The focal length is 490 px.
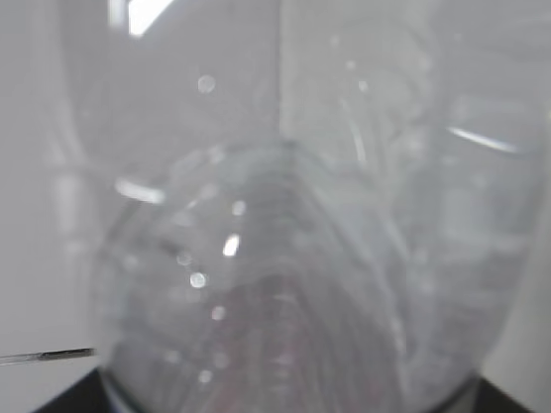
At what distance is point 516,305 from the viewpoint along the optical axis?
0.22 metres

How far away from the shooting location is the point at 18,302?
1.144 feet

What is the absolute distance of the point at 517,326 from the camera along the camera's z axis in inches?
8.66

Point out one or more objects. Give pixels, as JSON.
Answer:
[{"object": "bottle", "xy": [299, 266]}]

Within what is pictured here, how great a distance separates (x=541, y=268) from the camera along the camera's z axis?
20.3 cm
